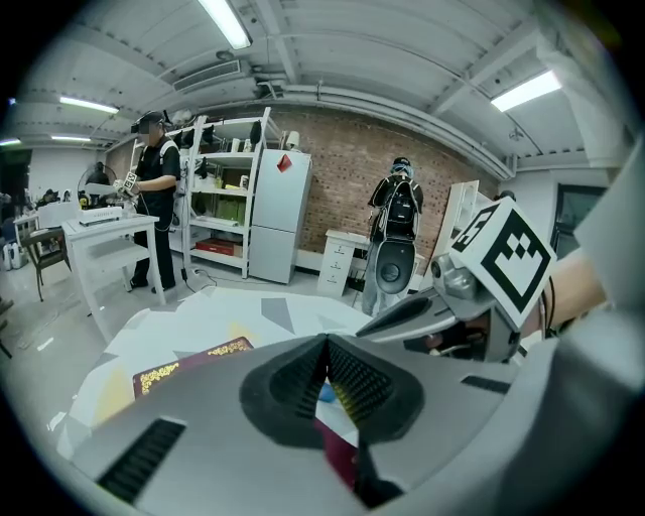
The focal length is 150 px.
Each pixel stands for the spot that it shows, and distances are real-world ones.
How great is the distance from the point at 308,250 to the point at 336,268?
26.56 inches

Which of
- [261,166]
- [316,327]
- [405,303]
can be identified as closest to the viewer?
[405,303]

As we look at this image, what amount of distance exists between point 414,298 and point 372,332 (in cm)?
5.9

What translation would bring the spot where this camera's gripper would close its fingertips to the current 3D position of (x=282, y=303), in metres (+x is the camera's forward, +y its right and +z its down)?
(0.240, -0.104, 0.055)

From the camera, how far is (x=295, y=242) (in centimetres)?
181.4

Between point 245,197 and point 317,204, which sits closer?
point 245,197

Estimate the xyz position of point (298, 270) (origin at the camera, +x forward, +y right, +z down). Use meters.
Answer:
(2.375, -0.375, 0.184)

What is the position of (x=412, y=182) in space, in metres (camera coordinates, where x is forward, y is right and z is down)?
(1.098, 0.765, -0.648)

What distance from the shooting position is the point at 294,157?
137.6cm

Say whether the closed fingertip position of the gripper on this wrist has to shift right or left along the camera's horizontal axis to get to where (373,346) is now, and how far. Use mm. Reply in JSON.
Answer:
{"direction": "right", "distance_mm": 24}

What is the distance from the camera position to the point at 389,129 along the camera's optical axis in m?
1.694

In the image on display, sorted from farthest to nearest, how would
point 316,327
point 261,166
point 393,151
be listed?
point 393,151 → point 261,166 → point 316,327

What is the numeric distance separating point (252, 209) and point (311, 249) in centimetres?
103.9

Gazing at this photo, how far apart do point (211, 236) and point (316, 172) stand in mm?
2034

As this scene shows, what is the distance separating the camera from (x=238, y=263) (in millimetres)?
1757

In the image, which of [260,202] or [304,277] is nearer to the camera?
[260,202]

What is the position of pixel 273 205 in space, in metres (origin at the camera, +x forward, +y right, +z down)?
(1.539, -0.526, -0.582)

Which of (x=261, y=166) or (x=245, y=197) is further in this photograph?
(x=245, y=197)

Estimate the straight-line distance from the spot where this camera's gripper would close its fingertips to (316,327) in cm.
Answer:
21.1

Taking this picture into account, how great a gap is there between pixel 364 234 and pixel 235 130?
227.3cm

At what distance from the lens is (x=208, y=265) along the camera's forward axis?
6.007 ft

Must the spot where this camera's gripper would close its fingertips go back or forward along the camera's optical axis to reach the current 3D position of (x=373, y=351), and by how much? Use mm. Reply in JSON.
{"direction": "back", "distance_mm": 28}

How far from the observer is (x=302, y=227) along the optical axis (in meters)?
2.196

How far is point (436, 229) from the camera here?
205.2 centimetres

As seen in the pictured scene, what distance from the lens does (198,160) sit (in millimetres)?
1440

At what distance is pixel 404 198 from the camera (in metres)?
1.109

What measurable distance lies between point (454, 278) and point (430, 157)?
107.41 inches
